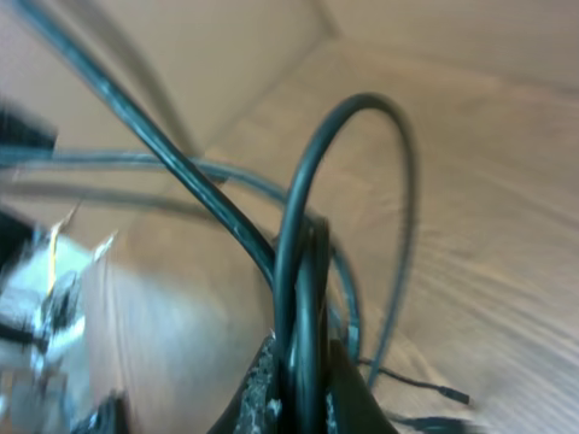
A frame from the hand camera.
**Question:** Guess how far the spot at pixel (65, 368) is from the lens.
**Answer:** 231.2 cm

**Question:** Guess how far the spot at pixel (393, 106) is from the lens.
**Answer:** 64.6 cm

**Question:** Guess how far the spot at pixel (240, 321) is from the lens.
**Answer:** 56.5 cm

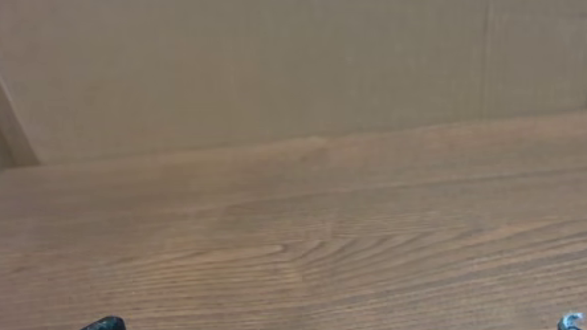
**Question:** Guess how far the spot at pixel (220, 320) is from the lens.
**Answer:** 33.9 cm

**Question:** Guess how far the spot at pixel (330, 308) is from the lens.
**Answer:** 32.6 cm

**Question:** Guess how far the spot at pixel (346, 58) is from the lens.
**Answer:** 57.9 cm

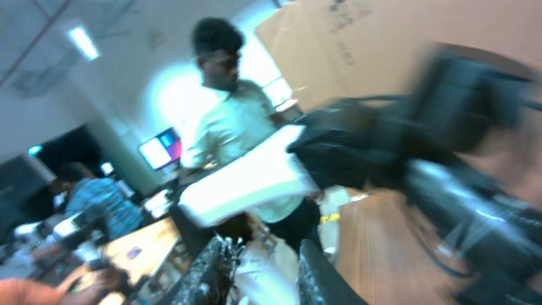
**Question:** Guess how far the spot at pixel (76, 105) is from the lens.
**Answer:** 319.9 cm

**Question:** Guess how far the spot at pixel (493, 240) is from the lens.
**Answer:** 17.1 cm

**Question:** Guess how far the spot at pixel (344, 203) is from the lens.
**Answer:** 100.4 cm

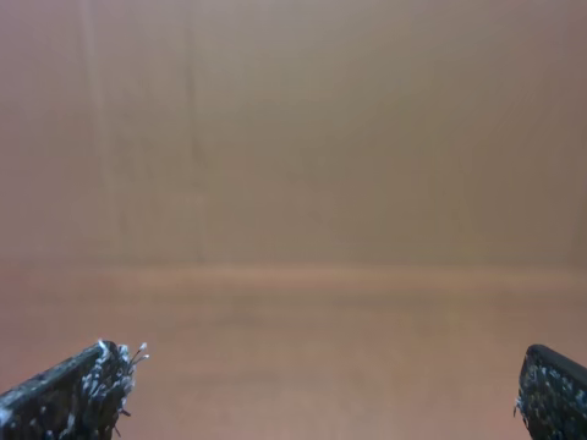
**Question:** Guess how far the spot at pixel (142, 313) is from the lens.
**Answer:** 52.1 cm

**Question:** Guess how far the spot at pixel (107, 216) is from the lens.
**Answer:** 65.3 cm

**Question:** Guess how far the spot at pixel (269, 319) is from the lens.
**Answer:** 49.9 cm

